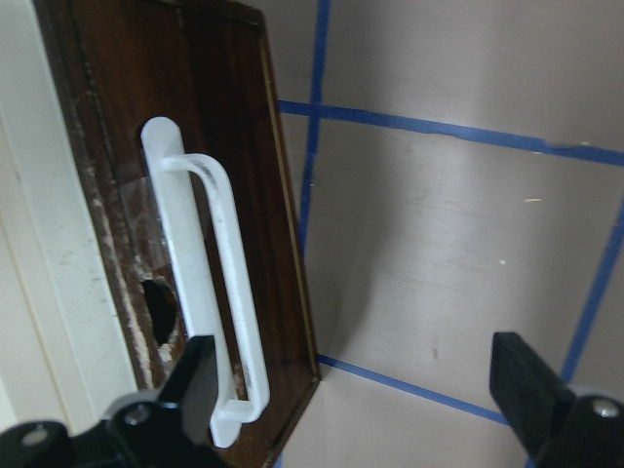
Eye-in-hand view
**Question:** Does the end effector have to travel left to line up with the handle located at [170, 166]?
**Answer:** yep

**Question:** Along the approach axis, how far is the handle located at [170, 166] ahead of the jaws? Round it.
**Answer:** 4 in

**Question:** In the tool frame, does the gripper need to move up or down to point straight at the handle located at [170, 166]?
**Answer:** up

